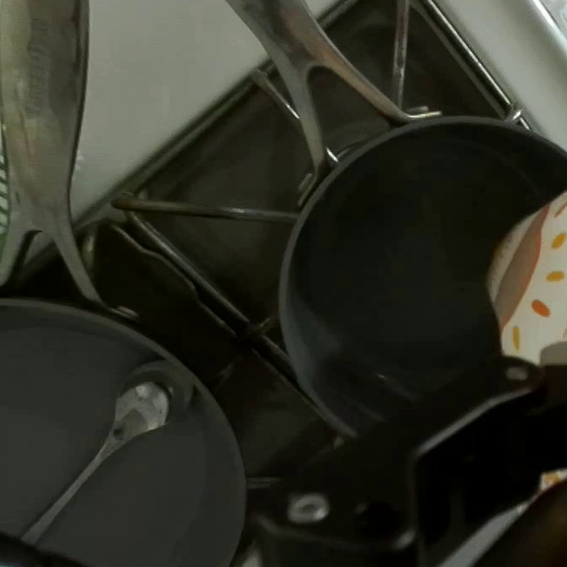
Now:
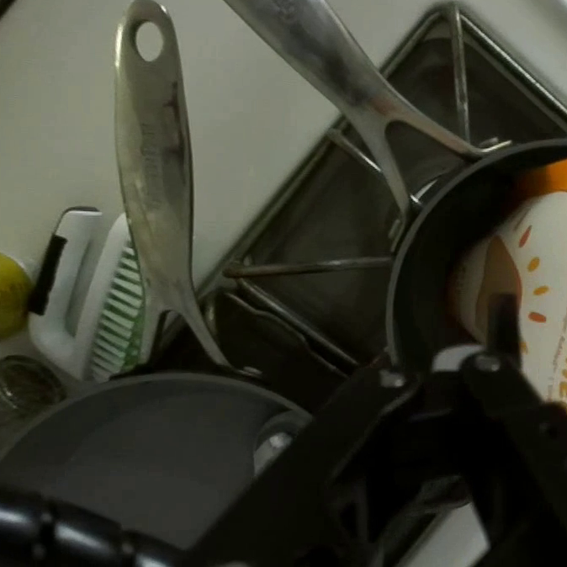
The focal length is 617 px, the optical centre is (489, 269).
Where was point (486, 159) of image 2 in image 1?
[412, 125]
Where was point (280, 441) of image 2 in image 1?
[148, 391]
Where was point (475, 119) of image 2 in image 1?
[411, 88]
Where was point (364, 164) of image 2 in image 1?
[285, 111]
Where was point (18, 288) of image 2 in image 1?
out of view
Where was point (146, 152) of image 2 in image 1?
[32, 50]
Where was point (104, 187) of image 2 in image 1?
out of view
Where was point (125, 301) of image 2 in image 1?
out of view
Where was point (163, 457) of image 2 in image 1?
[12, 392]
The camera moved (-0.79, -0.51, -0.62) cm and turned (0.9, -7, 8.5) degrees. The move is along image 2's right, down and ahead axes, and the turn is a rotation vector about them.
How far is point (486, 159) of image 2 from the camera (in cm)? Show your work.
In image 1: (412, 125)
Lens distortion: small
With the camera's turn undone = (412, 125) rotated by (-0.9, 7, -8.5) degrees = (468, 144)
Parallax in x = 468 - 486 = -18 px
Pixels from centre = 468 - 489 = -21 px
Depth = (focal length * move right - pixels from centre * move ahead) / parallax = (617 * (-0.79) - (-21) * (-0.62)) / (-18) = (-487.43 - 13.02) / (-18) = -500.45 / (-18) = 27.8 cm
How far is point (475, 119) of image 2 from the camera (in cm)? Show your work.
In image 1: (411, 88)
Lens distortion: small
With the camera's turn undone = (411, 88) rotated by (-0.9, 7, -8.5) degrees = (462, 108)
Parallax in x = 462 - 475 = -13 px
Pixels from centre = 462 - 489 = -27 px
Depth = (focal length * move right - pixels from centre * move ahead) / parallax = (617 * (-0.79) - (-27) * (-0.62)) / (-13) = (-487.43 - 16.74) / (-13) = -504.17 / (-13) = 38.8 cm
